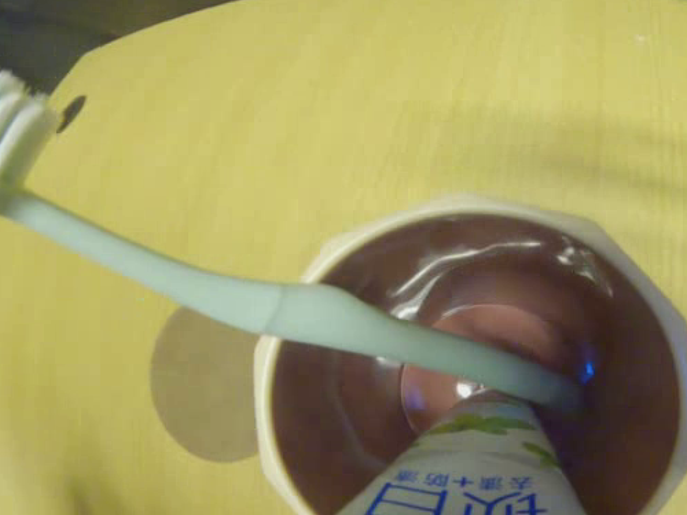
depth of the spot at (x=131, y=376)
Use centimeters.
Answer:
about 22.3 centimeters
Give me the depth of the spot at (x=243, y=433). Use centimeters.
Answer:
about 18.8 centimeters
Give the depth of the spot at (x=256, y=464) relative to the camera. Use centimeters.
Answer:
about 18.1 centimeters
